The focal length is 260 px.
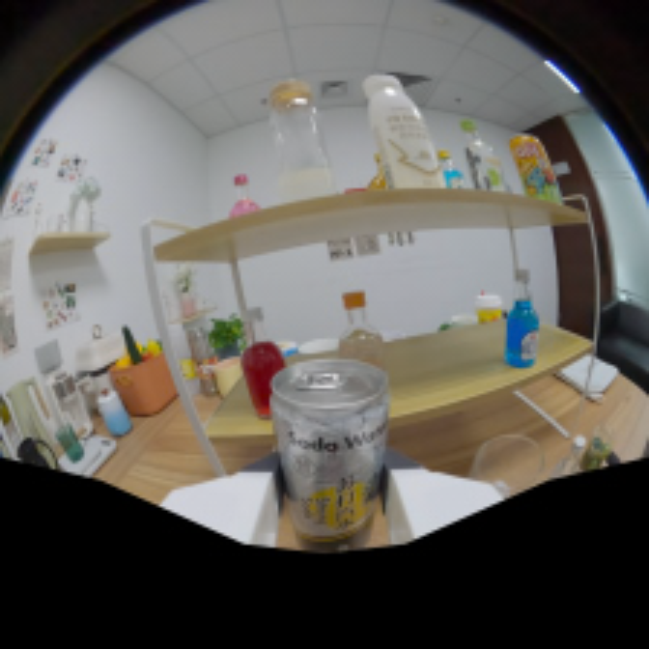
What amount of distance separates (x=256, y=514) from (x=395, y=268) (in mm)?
2039

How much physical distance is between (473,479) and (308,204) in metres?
0.22

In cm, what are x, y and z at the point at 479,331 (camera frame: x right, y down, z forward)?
(23.5, 0.8, 33.3)

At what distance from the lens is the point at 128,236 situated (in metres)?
0.88

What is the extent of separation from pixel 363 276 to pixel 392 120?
1.84 m

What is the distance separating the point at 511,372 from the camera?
0.20 meters

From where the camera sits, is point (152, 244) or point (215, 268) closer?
point (152, 244)

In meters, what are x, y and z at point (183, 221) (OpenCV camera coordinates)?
(-0.954, -0.711, 1.418)

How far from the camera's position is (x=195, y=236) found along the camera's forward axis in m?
0.15

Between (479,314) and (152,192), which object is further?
(152,192)

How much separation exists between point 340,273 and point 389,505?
1938 millimetres

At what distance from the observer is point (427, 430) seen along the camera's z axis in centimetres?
37.4

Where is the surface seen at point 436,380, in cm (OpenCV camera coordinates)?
(10.8, 5.3, 22.6)

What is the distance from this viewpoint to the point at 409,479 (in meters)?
0.09

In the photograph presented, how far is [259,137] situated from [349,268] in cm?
144.0

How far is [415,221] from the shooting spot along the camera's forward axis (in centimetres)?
24.6

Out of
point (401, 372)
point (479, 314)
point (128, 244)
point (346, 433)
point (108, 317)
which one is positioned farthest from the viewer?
point (128, 244)

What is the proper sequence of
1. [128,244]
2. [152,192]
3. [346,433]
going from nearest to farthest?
[346,433] → [128,244] → [152,192]

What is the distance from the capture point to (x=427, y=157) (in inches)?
6.10

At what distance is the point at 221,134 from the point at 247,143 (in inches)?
12.96

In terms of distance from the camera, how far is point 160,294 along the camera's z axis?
0.545ft

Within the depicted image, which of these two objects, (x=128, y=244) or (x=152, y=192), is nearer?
(x=128, y=244)

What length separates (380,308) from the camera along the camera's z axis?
201.6 cm
